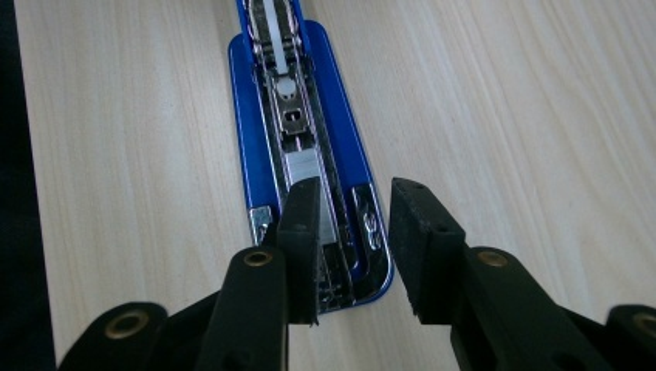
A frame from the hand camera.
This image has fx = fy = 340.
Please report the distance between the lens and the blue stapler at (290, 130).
129 mm.
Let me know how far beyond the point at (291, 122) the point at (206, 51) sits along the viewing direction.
39 mm.
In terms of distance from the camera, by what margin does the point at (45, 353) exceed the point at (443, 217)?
109 mm.
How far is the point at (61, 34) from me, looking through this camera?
170 mm.
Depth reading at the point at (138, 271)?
151 mm.
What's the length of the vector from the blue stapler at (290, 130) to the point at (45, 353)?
190 mm.
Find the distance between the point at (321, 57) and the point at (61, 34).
134 mm.
